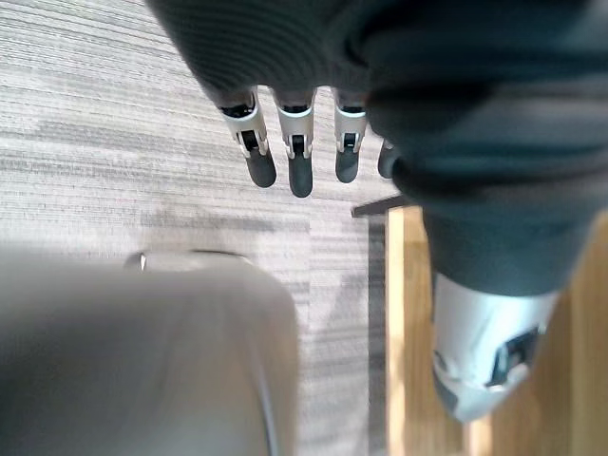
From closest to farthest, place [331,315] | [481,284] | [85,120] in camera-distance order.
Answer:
[481,284]
[85,120]
[331,315]

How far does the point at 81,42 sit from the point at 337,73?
0.585 meters

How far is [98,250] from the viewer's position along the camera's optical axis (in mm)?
440

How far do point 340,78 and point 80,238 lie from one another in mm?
512

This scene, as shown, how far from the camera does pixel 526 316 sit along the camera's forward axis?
59 mm

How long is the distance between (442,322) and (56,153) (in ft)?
1.846

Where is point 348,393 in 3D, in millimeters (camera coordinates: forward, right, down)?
(602, 74, 332)

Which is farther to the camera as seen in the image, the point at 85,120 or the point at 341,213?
the point at 341,213

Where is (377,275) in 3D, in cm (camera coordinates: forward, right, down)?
(64.1, 14.5, 8.8)

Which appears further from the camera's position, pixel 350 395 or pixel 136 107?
pixel 350 395

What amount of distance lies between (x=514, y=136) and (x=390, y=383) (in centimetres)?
58.1

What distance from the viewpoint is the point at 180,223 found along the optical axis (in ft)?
1.595

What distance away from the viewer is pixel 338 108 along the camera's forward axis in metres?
0.134

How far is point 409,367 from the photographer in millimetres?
533

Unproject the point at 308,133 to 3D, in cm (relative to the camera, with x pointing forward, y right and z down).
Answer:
(15.2, -0.2, -5.4)

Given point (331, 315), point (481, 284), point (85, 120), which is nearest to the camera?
point (481, 284)

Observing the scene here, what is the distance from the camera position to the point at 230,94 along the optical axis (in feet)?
0.293

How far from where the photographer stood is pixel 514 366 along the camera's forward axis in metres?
0.065

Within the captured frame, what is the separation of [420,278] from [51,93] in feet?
2.205

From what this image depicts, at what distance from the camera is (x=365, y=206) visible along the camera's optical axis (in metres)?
0.572

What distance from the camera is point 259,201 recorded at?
0.542 m

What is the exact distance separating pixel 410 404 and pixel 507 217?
1.947 ft

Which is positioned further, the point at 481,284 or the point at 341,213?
the point at 341,213
